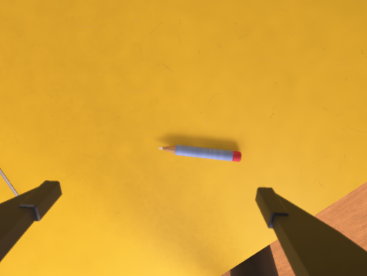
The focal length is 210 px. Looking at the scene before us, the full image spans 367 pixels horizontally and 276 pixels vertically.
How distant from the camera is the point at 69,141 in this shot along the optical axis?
238mm

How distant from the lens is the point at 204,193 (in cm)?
25.1

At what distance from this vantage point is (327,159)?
0.214 metres

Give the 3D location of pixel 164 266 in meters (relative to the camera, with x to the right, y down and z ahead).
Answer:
(-0.029, 0.196, 0.323)

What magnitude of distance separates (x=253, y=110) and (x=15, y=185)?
31.6 centimetres

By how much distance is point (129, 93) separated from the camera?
20.5 cm

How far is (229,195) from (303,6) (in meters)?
0.194

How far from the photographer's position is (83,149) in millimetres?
241

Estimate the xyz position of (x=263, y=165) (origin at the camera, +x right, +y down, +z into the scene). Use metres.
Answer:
(0.086, 0.028, 0.224)

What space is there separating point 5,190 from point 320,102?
0.396m

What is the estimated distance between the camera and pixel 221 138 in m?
0.216

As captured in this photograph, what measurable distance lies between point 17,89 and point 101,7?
129 mm

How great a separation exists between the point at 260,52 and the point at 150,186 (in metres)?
0.186

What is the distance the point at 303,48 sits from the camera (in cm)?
17.1

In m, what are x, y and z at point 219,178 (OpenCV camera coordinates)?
(0.041, 0.046, 0.238)

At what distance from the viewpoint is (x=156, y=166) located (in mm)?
241

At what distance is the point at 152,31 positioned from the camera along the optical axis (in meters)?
0.177

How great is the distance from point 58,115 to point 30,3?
104mm
